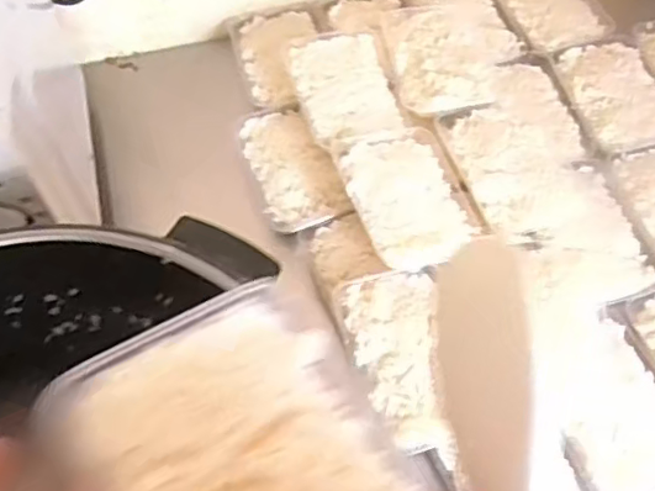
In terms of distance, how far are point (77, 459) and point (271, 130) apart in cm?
56.6

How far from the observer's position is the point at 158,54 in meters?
0.884

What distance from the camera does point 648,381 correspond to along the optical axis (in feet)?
2.061

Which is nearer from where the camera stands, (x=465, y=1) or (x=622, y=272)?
(x=622, y=272)

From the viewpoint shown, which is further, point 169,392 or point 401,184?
point 401,184

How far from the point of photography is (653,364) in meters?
0.636

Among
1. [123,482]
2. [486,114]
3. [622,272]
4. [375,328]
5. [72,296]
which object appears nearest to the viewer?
[123,482]

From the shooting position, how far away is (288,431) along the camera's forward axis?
279 millimetres

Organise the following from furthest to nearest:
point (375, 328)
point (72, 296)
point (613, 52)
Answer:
point (613, 52) > point (375, 328) > point (72, 296)

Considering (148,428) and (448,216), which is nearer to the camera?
(148,428)

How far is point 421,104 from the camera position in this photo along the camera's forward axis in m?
0.760

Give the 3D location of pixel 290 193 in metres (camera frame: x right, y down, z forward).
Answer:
(-0.039, -0.056, 0.734)

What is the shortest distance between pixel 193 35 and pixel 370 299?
1.631 ft

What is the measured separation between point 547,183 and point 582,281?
115 millimetres

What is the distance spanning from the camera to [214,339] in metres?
0.286

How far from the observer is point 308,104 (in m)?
0.756

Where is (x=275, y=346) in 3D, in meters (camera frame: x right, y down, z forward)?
(-0.022, 0.043, 0.296)

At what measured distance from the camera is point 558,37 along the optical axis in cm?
85.4

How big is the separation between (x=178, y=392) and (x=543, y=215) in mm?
518

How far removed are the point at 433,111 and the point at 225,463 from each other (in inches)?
22.24

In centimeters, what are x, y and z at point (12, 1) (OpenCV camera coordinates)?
(-24.7, -19.1, 54.5)

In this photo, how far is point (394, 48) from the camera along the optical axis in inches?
31.25

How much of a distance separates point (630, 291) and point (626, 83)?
0.285 meters
